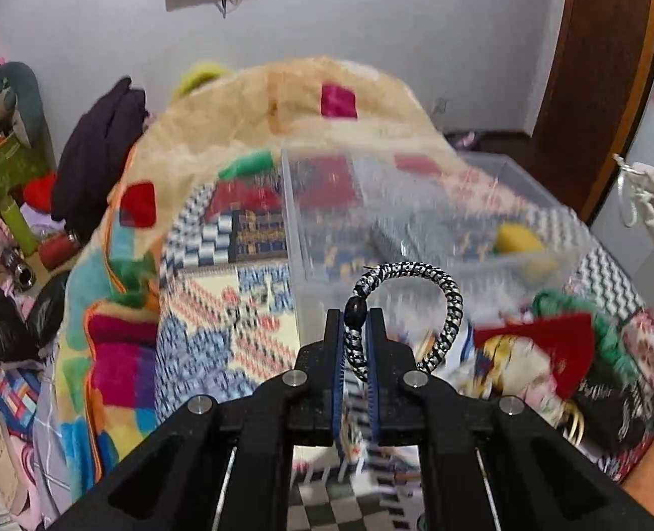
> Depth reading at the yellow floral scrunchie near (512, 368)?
approx. 14.2 cm
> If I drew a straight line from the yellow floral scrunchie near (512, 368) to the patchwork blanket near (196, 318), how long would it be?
approx. 21.8 cm
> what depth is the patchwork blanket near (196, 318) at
approx. 22.2 cm
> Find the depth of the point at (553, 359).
approx. 13.7 cm
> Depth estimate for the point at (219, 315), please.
approx. 22.6 cm
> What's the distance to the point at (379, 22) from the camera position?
approx. 112.5 cm
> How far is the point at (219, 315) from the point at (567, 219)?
approx. 30.6 cm
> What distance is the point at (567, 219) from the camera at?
approx. 21.2 cm
